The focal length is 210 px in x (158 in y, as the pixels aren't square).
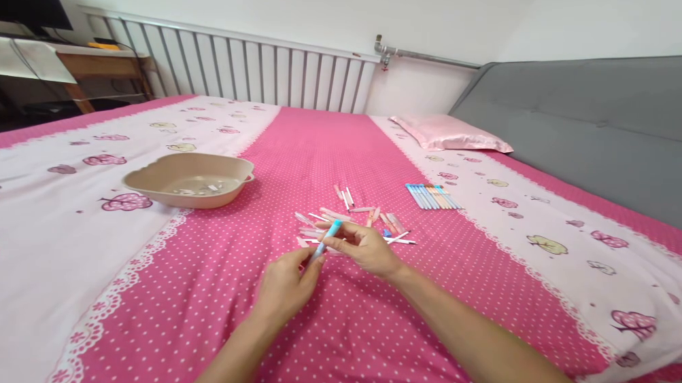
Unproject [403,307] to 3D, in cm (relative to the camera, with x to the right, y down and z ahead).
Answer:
(9.3, 22.8, 31.4)

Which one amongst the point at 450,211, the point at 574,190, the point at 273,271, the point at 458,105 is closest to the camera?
the point at 273,271

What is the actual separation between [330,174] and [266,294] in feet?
1.682

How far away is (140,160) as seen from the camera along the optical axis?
0.625 m

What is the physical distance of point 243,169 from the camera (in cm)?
56.1

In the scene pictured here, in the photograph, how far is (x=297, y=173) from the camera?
2.221 feet

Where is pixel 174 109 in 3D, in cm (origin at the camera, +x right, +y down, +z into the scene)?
(-88.0, -57.9, 115.8)

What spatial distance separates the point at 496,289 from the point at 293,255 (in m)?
0.362

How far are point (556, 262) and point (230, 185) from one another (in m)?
0.792

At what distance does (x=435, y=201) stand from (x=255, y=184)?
20.04 inches

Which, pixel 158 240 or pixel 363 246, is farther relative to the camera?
pixel 158 240

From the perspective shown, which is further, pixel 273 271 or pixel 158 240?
pixel 158 240

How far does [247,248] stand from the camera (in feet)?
1.238

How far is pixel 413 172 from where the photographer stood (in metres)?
0.809

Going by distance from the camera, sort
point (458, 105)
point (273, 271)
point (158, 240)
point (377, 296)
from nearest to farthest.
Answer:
point (273, 271), point (377, 296), point (158, 240), point (458, 105)

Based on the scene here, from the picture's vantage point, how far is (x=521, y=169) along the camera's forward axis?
38.84 inches

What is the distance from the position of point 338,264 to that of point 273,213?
213 millimetres

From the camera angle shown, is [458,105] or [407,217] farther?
[458,105]

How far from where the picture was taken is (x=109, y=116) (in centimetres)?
91.8

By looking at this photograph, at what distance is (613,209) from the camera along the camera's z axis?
27.87 inches

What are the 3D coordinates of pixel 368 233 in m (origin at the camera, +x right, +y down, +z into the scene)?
(0.038, 0.075, 0.290)

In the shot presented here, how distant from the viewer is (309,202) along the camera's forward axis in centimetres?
54.6

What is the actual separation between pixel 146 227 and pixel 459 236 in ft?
2.127
